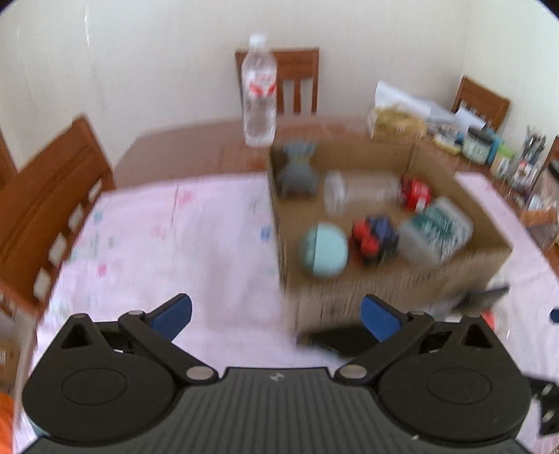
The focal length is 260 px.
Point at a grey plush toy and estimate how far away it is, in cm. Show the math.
Position in the image: (297, 178)
Edge pixels: (295, 141), (299, 194)
Span in the image = sqrt((299 - 295)**2 + (194 - 141)**2) = 53 px
True span ~ 7.0 cm
Distance from the camera = focal length * true span / span in the image = 260 * 7.0 / 53 = 34.3 cm
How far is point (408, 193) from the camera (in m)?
0.316
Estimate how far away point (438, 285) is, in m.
0.201
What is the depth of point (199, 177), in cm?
42.5
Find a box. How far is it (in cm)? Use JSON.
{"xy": [317, 303], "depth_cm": 18.6}
